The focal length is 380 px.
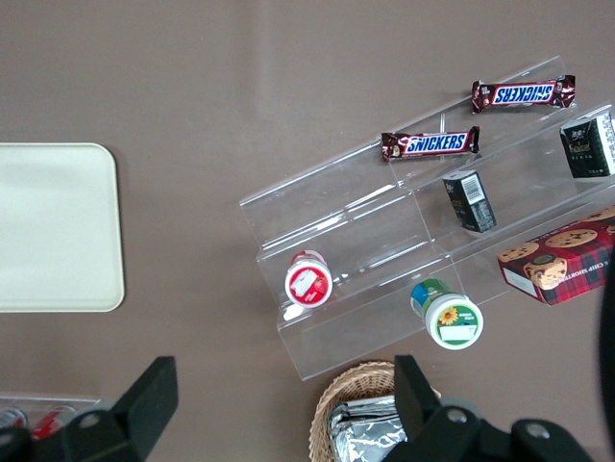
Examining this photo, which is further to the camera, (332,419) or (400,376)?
(332,419)

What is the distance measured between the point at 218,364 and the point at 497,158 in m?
0.526

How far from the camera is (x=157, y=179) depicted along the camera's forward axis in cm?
56.7

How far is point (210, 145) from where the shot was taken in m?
0.559

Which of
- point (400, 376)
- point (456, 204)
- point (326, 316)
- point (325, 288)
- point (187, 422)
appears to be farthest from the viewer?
point (187, 422)

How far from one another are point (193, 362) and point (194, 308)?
0.088 meters

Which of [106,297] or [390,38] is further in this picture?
[106,297]

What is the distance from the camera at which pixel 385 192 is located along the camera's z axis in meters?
0.564

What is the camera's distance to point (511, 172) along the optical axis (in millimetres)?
563

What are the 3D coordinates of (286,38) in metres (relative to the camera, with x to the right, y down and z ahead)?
(-0.037, -0.267, 0.539)

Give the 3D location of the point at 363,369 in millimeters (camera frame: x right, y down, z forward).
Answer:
(77, 215, 583)

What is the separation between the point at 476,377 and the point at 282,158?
45.7 cm

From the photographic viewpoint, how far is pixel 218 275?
586mm

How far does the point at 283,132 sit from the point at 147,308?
0.341 m

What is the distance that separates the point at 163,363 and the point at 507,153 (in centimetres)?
56.2

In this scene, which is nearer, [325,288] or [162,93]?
[325,288]

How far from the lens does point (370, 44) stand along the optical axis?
0.541m

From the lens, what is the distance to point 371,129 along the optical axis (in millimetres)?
556

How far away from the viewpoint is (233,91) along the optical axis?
1.802 ft

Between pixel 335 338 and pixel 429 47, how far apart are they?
1.388ft

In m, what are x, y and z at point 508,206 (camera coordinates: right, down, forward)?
(0.289, -0.032, 0.567)

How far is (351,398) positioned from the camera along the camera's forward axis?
23.46 inches

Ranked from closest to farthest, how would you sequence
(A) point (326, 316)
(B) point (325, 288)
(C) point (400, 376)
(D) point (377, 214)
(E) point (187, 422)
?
(C) point (400, 376), (B) point (325, 288), (A) point (326, 316), (D) point (377, 214), (E) point (187, 422)
